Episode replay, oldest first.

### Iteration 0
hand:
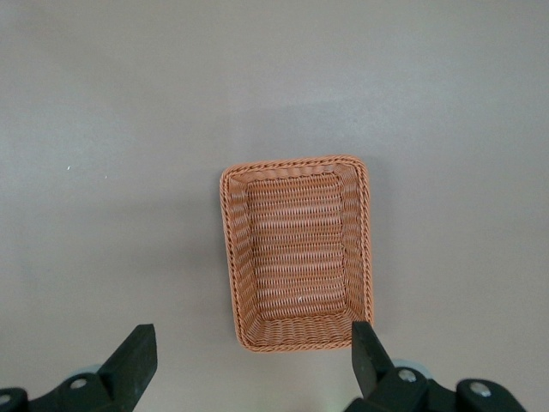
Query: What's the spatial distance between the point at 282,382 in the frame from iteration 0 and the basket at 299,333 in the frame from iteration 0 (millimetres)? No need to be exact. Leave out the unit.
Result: 136

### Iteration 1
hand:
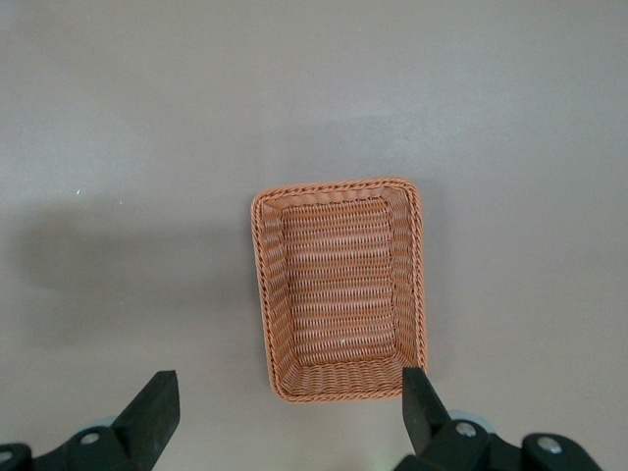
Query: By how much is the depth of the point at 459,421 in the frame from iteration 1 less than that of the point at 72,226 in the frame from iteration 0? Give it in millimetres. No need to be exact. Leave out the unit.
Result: 531
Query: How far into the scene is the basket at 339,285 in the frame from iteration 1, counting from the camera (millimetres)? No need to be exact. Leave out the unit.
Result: 621
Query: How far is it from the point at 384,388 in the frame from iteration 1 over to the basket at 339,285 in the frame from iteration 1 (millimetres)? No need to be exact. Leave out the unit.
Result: 175
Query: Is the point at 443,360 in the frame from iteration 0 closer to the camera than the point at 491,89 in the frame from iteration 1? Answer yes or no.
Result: no
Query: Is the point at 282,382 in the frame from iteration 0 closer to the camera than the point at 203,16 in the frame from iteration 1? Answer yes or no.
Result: no
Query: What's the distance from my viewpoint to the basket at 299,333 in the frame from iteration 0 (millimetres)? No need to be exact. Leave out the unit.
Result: 617
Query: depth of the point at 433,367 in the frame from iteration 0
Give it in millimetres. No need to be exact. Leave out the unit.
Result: 652
